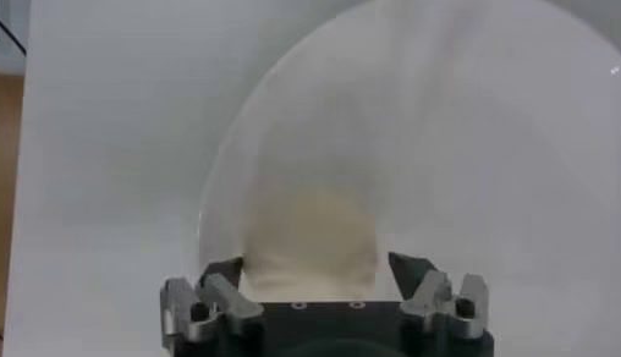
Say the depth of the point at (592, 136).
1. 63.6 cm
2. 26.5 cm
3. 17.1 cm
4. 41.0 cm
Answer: 2
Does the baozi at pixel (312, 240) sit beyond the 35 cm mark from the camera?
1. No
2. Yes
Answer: 1
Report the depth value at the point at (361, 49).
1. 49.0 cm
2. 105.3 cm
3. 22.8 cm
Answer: 3
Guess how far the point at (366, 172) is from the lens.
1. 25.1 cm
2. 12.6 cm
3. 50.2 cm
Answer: 1
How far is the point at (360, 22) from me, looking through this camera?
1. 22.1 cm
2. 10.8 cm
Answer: 1
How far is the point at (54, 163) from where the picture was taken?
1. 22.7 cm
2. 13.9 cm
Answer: 1
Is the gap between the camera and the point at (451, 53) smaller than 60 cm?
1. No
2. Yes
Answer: 2
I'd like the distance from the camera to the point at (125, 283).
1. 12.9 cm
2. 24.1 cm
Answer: 2
